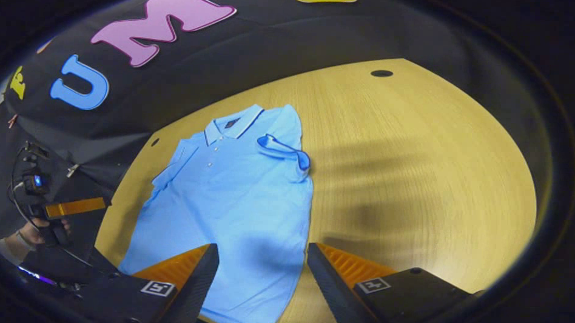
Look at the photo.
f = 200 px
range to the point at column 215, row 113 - 59.3 cm
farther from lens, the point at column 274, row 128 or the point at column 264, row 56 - The point at column 264, row 56
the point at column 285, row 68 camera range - 54.9 cm
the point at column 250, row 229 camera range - 25.8 cm
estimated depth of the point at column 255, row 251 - 23.3 cm
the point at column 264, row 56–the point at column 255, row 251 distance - 56.5 cm
